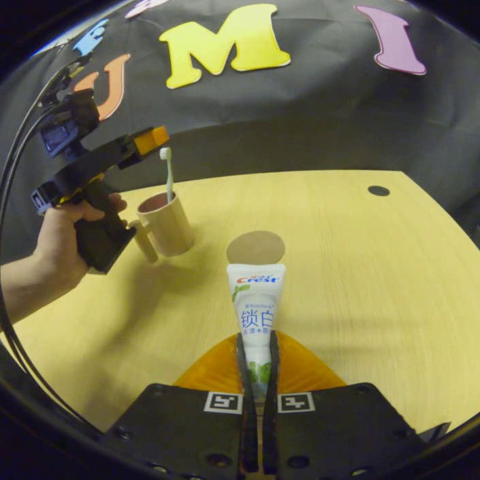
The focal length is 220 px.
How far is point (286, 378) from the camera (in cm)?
8.5
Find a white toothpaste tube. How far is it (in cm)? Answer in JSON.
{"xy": [256, 303], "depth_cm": 15.0}
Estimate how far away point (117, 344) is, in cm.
21.5
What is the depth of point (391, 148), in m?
0.458
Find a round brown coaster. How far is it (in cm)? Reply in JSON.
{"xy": [255, 248], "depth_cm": 34.0}
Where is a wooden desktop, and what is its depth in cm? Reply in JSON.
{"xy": [370, 276], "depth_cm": 26.7}
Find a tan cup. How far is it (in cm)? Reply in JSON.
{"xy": [165, 225], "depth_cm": 30.3}
